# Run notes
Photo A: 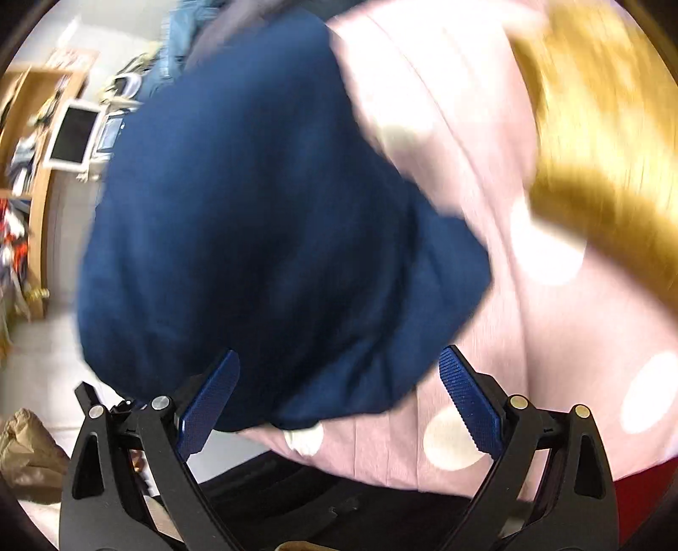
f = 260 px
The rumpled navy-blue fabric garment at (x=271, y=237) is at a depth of 133 millimetres.
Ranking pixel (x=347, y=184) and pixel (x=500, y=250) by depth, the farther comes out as pixel (x=500, y=250).
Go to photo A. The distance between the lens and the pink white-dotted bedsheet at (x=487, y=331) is 170 millimetres.
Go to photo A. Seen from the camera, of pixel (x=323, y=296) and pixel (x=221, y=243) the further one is pixel (x=323, y=296).
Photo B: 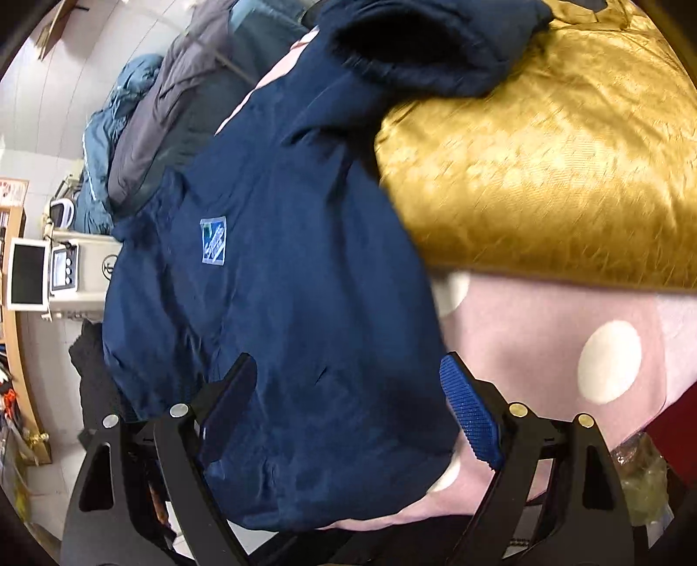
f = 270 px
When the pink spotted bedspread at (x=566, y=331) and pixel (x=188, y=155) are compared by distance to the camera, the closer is the pink spotted bedspread at (x=566, y=331).
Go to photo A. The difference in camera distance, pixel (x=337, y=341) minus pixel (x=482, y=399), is 115 millimetres.
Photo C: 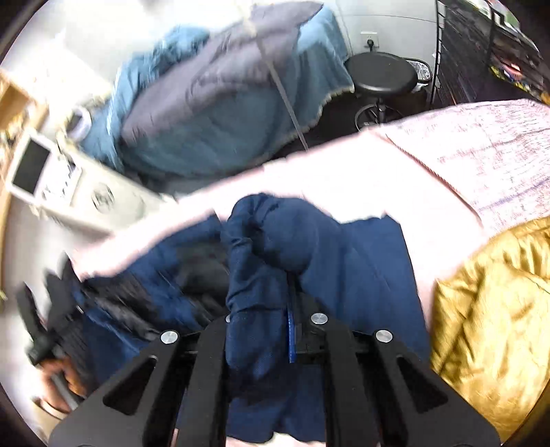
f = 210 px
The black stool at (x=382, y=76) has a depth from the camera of 553 millimetres.
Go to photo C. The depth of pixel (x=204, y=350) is 64 millimetres.
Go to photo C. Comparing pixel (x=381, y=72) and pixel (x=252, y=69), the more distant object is pixel (x=381, y=72).
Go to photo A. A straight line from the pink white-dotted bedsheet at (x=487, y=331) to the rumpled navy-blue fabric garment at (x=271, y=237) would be 164 millimetres long.
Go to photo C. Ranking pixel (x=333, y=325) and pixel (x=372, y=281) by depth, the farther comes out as pixel (x=372, y=281).
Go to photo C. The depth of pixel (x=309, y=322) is 83 millimetres.
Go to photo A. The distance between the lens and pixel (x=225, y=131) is 102 millimetres.
